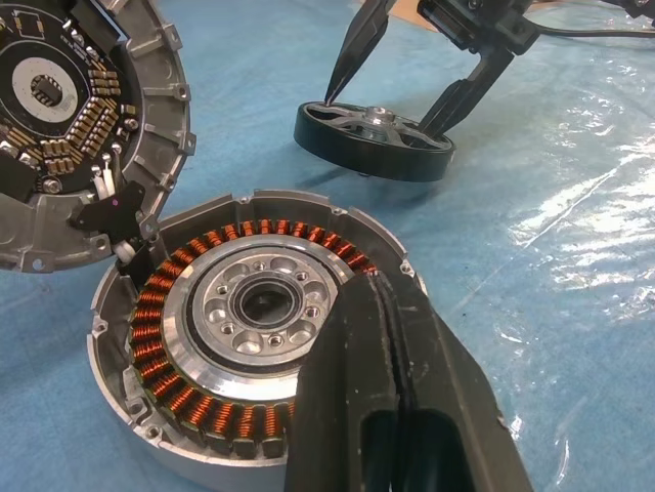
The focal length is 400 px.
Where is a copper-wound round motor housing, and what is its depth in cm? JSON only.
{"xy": [199, 349], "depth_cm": 10.8}
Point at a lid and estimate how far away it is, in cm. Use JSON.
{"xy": [96, 96], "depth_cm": 11.5}
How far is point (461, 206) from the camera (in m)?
0.213
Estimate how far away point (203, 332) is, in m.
0.111
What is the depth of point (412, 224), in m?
0.199
